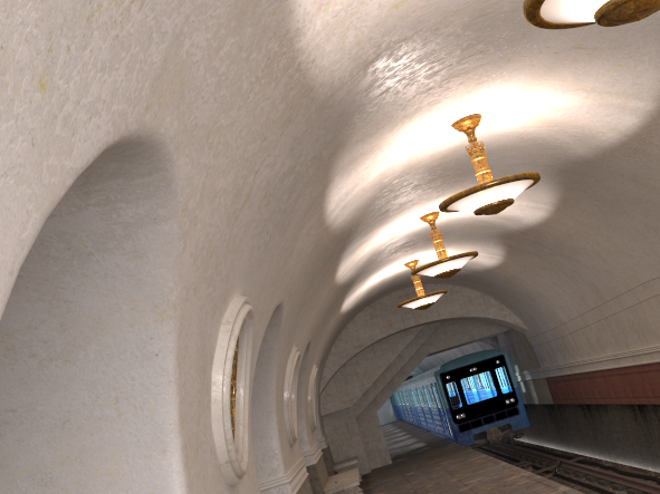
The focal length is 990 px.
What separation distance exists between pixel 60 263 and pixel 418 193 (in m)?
8.22

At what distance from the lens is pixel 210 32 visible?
3.72 metres

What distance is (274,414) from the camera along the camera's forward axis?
10809 mm

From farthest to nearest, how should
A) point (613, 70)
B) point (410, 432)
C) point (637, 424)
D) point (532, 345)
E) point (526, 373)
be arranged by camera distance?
point (410, 432), point (526, 373), point (532, 345), point (637, 424), point (613, 70)

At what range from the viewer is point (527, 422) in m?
27.2

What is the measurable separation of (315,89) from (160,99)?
7.74 ft

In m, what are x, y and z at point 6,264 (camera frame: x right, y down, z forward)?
(-0.78, 0.04, 2.48)

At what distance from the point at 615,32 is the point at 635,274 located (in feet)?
23.6

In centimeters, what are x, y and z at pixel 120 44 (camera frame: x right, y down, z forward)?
(-60, -59, 294)

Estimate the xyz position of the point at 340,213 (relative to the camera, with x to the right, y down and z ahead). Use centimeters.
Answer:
(11, -34, 1000)

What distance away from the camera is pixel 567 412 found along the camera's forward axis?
23.1 m

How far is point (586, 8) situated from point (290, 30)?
137 centimetres

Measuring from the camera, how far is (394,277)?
20.5m

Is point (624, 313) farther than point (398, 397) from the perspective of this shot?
No

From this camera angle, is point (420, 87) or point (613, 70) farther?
point (613, 70)

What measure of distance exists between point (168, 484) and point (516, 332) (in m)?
22.2

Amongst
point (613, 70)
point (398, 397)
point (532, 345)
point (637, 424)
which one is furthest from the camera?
point (398, 397)

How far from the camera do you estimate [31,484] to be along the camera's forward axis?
487 cm

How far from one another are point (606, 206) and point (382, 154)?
4643 millimetres

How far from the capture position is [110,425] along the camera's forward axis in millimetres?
4857

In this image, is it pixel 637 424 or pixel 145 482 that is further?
pixel 637 424

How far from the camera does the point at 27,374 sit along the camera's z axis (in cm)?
472

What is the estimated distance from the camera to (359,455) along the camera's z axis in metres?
24.7
